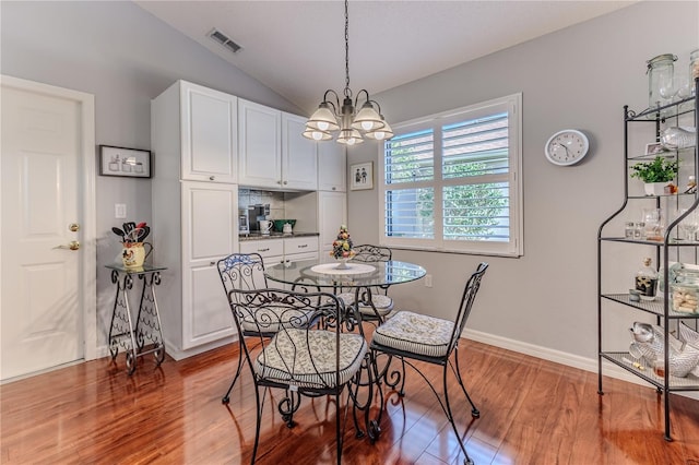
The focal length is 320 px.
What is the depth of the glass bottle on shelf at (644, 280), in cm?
192.6
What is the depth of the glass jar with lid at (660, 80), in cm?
188.0
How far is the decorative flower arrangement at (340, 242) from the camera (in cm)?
209.8
